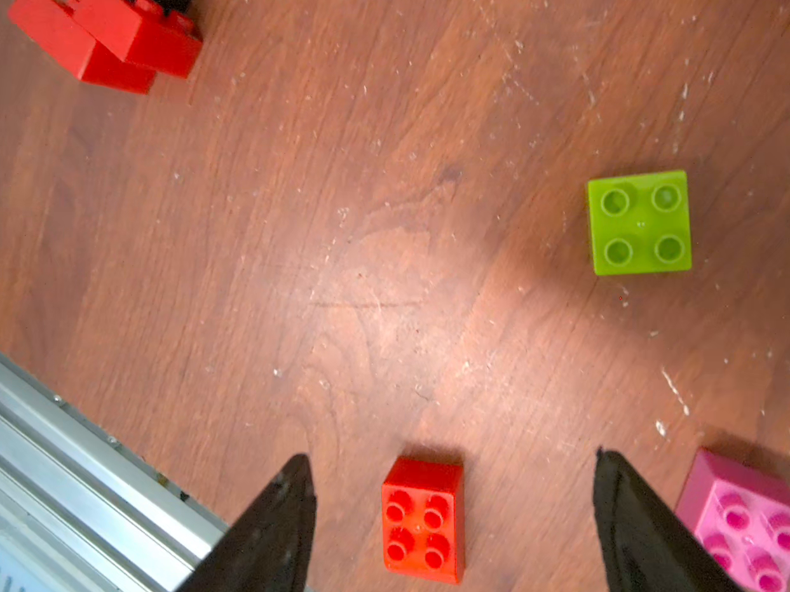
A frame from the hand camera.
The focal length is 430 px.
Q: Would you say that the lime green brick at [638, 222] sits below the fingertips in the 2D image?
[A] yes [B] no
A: B
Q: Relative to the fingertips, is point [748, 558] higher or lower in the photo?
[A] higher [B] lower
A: B
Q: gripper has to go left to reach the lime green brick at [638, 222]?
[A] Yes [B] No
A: B
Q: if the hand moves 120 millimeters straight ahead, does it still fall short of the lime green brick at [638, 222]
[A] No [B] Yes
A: A
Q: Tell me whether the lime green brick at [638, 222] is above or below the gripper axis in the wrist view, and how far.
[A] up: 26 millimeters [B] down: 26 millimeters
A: A
